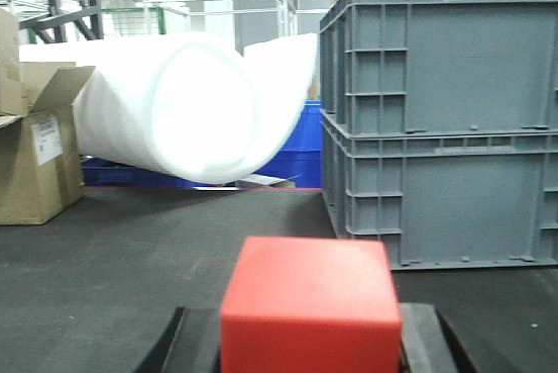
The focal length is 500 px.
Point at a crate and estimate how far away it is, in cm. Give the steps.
Position in the image: (495, 199)
Endpoints: (450, 267), (459, 135)
Span in the image = sqrt((459 - 450)^2 + (267 - 135)^2) = 132 px
Real span: about 22.6 cm
Distance = focal length * real span / span in the image = 500 * 22.6 / 132 = 85.6 cm
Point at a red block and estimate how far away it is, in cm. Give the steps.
Position in the image: (311, 320)
Endpoints: (222, 342), (399, 351)
Span in the image = sqrt((399 - 222)^2 + (351 - 342)^2) = 177 px
Real span: about 3.2 cm
Distance = focal length * real span / span in the image = 500 * 3.2 / 177 = 9.0 cm
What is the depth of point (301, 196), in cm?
137.2
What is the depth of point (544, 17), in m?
0.771
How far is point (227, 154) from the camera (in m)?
1.365
